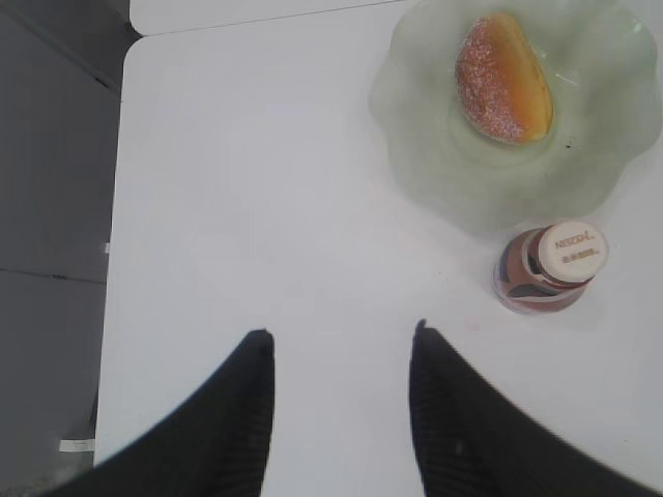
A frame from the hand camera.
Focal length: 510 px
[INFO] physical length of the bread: 11 centimetres
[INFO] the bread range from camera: 40 centimetres
